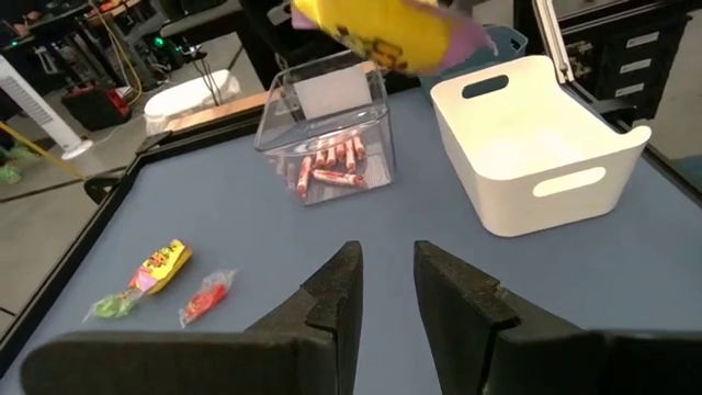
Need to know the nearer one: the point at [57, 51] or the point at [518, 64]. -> point at [518, 64]
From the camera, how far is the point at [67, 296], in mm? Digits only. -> 461
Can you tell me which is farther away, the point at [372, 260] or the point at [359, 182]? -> point at [359, 182]
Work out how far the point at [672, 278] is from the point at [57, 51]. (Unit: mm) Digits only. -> 4949
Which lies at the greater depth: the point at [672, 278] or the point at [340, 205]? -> point at [340, 205]
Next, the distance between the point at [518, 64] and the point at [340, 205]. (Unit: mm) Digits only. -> 269
